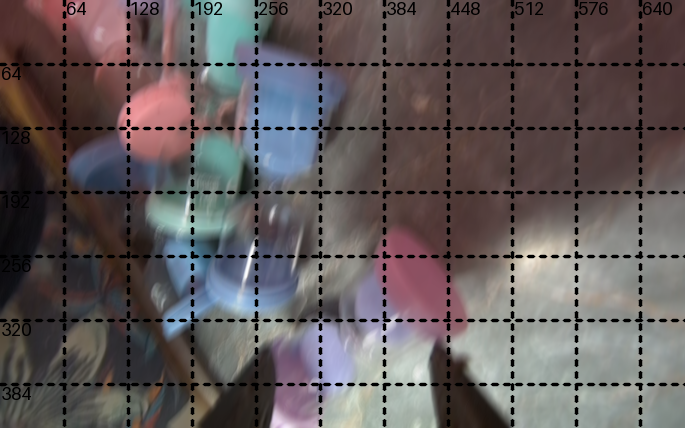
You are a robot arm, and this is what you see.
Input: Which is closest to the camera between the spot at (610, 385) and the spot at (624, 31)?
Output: the spot at (624, 31)
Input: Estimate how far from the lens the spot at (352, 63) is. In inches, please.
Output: 4.7 inches
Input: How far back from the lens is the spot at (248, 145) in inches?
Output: 4.2 inches
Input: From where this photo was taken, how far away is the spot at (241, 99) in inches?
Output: 4.0 inches
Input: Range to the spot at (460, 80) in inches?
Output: 4.1 inches
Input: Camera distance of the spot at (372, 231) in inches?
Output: 5.2 inches
